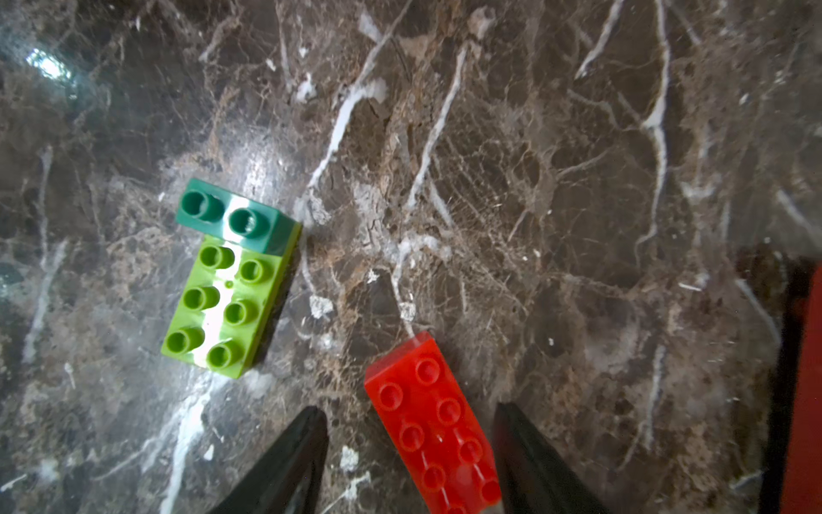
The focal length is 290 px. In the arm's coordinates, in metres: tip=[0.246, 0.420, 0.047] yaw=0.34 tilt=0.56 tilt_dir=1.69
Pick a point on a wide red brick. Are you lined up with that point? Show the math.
Wide red brick: at (433, 426)
Spot straight below the gripper: (407, 403)
Offset right in the picture ≈ 0.010 m
Offset up in the picture ≈ -0.009 m
Picture right, in the arm's axes = (cos(yaw), sin(yaw)) = (cos(0.34), sin(0.34)) = (0.943, 0.333)
Picture up, in the arm's axes = (-sin(yaw), cos(yaw)) = (-0.333, 0.943)
Move = offset right × picture right + offset up × picture up = 0.010 × (0.943, 0.333) + (-0.009) × (-0.333, 0.943) = (0.012, -0.005) m
Goal = tip + move = (0.246, 0.420) + (0.012, -0.005) = (0.258, 0.415) m
Distance to move = √(0.012² + (-0.005)²) = 0.013 m
Lined up (within 0.02 m)? 0.013 < 0.02, so yes
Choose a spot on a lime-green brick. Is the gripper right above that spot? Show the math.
Lime-green brick: at (222, 306)
Spot straight below the gripper: (407, 403)
Offset right in the picture ≈ -0.074 m
Offset up in the picture ≈ 0.033 m
Picture right, in the arm's axes = (cos(yaw), sin(yaw)) = (cos(0.34), sin(0.34)) = (0.943, 0.333)
Picture up, in the arm's axes = (-sin(yaw), cos(yaw)) = (-0.333, 0.943)
Move = offset right × picture right + offset up × picture up = -0.074 × (0.943, 0.333) + 0.033 × (-0.333, 0.943) = (-0.081, 0.006) m
Goal = tip + move = (0.246, 0.420) + (-0.081, 0.006) = (0.165, 0.426) m
Distance to move = √((-0.081)² + 0.006²) = 0.081 m
Lined up (within 0.02 m)? 0.081 ≥ 0.02, so no
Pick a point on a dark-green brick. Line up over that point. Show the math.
Dark-green brick: at (230, 217)
Spot straight below the gripper: (407, 403)
Offset right in the picture ≈ -0.062 m
Offset up in the picture ≈ 0.062 m
Picture right, in the arm's axes = (cos(yaw), sin(yaw)) = (cos(0.34), sin(0.34)) = (0.943, 0.333)
Picture up, in the arm's axes = (-sin(yaw), cos(yaw)) = (-0.333, 0.943)
Move = offset right × picture right + offset up × picture up = -0.062 × (0.943, 0.333) + 0.062 × (-0.333, 0.943) = (-0.079, 0.038) m
Goal = tip + move = (0.246, 0.420) + (-0.079, 0.038) = (0.167, 0.458) m
Distance to move = √((-0.079)² + 0.038²) = 0.088 m
Lined up before the move (within 0.02 m)? 0.088 ≥ 0.02, so no
